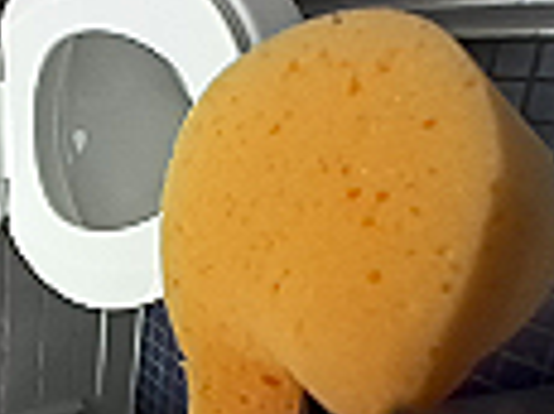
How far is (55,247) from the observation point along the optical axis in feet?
1.619

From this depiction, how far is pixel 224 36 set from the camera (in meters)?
0.292

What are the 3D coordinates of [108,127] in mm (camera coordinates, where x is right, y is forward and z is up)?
(-243, 605, 115)

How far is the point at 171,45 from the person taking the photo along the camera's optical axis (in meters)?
0.328

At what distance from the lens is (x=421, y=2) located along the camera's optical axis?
53.8 centimetres

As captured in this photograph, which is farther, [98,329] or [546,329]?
[98,329]

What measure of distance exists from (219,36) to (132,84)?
34.1 centimetres

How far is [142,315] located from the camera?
119.6 centimetres

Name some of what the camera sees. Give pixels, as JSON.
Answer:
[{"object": "sponge", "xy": [363, 223]}]

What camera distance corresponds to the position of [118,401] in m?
1.206

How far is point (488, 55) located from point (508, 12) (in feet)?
0.277

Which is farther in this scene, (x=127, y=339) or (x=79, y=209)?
(x=127, y=339)

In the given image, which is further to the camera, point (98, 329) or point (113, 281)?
point (98, 329)

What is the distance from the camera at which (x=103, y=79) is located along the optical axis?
1.898ft

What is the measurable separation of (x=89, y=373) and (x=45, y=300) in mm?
264

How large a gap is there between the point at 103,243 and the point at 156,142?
8.96 inches

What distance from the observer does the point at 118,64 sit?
1.873 ft

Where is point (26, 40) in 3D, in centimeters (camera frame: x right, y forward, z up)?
(-29.6, 49.4, 19.7)
